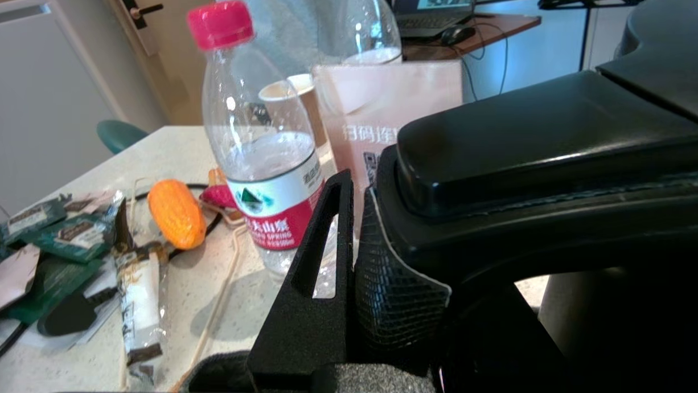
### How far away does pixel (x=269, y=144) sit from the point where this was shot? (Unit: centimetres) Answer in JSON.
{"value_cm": 22.1}

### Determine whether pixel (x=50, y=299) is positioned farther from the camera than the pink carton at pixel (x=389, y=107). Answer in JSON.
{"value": true}

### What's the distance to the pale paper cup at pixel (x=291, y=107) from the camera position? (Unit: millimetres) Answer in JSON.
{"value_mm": 225}

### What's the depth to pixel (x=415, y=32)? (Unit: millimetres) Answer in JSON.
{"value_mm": 1107}

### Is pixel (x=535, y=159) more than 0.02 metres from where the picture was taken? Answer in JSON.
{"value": true}

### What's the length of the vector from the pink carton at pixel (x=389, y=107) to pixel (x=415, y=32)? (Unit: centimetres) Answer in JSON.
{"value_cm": 99.4}

